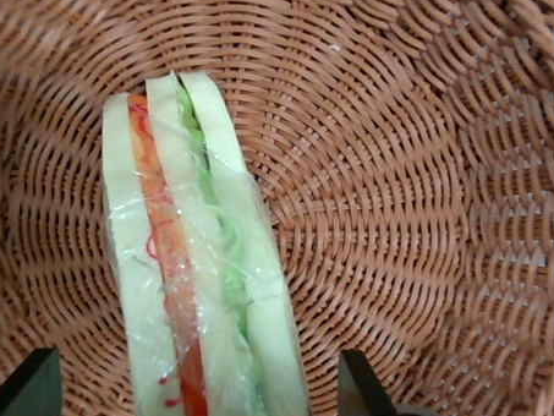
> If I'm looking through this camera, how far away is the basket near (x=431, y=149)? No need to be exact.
22 cm
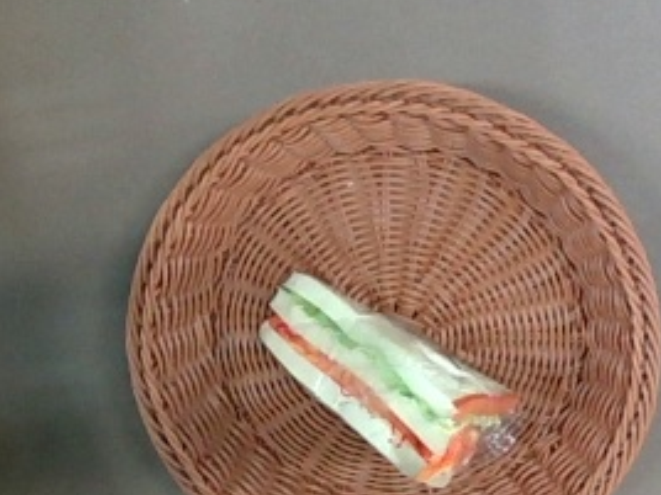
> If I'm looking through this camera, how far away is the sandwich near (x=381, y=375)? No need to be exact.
48 cm
